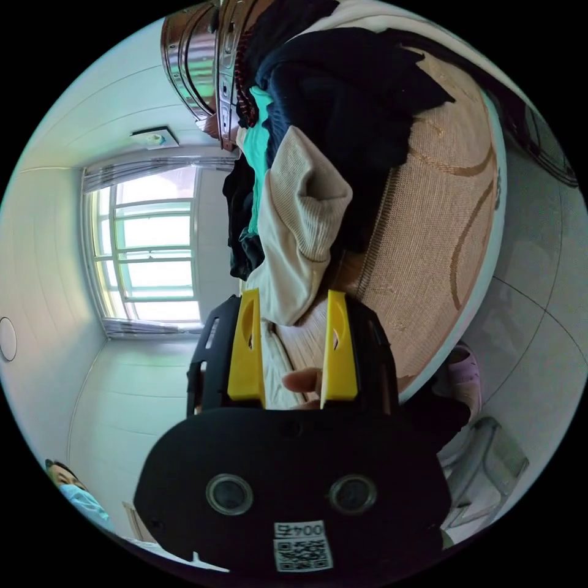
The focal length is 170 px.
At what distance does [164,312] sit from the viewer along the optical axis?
109.83 inches

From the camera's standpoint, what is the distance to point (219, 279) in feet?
9.072

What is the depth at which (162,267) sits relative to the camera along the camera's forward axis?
2428mm

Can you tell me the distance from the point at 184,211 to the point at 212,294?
148.1 centimetres

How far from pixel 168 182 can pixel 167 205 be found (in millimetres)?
366

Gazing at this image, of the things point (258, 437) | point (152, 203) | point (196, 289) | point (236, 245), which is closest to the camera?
point (258, 437)

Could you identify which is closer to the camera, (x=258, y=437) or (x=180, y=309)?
(x=258, y=437)

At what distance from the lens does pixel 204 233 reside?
235.4cm

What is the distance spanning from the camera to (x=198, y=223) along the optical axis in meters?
2.256

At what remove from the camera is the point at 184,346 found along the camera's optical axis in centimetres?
286.4

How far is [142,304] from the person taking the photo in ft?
8.304

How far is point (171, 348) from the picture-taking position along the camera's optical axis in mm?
2726

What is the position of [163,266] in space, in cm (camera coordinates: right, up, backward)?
(-227.0, 55.8, -242.4)

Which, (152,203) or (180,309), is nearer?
(152,203)

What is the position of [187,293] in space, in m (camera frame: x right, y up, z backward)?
(-1.974, 0.100, -2.813)

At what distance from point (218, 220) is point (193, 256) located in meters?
0.725

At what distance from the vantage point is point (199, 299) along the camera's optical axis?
2.834m

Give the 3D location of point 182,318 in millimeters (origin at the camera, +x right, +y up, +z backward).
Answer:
(-2226, -403, -2983)

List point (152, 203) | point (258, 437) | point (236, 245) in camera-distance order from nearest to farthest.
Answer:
point (258, 437), point (236, 245), point (152, 203)

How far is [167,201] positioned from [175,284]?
1445mm

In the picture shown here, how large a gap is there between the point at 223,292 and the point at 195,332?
1.007 metres

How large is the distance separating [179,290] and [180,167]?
2.058 m
